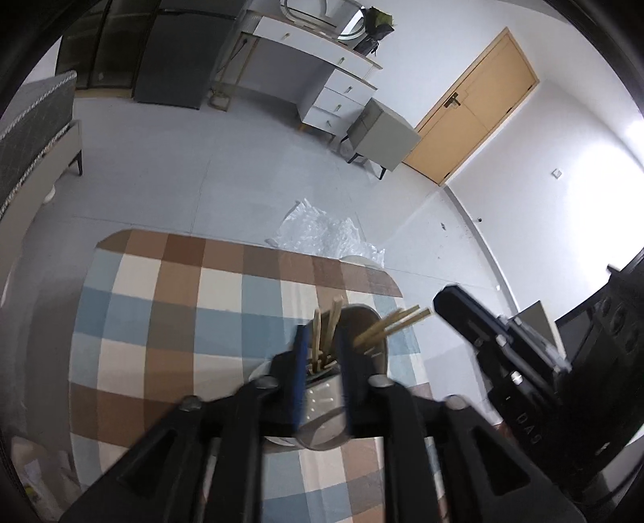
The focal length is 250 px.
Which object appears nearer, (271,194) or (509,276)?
(271,194)

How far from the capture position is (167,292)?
0.936 feet

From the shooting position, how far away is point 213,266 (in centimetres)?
34.2

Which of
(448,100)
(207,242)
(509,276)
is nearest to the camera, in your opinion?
(207,242)

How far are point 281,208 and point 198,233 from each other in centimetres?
39.0

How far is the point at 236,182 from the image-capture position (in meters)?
0.98

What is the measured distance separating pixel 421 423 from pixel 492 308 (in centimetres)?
216.0

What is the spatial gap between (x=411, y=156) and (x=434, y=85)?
897mm

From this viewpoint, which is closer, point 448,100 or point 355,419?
point 355,419

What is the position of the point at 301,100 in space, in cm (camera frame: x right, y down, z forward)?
(-15.5, -136.9, 160.4)

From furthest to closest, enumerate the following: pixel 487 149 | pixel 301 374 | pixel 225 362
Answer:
pixel 487 149 → pixel 225 362 → pixel 301 374

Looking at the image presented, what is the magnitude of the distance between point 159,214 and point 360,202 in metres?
1.08

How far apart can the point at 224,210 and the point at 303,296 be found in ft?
2.13

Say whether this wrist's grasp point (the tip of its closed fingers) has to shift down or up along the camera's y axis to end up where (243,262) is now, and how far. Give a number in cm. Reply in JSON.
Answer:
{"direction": "up", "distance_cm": 5.3}

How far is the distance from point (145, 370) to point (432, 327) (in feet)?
3.88

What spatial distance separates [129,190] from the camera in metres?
0.68

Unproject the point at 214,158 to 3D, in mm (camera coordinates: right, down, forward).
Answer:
(-503, -545, 1000)

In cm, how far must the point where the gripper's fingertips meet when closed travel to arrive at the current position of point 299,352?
3.7

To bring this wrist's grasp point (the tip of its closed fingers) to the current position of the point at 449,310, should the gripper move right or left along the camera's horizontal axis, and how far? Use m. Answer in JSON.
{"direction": "right", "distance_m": 0.077}

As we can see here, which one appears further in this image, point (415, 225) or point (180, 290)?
point (415, 225)

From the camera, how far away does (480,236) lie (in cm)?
238.7

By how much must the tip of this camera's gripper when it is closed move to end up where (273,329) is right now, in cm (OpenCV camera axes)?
(-6.8, 4.3, 20.9)

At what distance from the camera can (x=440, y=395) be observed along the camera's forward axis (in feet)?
2.98

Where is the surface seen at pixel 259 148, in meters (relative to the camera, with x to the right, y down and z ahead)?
(-0.342, -0.702, 1.223)

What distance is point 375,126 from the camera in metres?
1.39

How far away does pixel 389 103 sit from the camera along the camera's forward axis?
1.81m

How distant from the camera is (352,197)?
139.5 centimetres
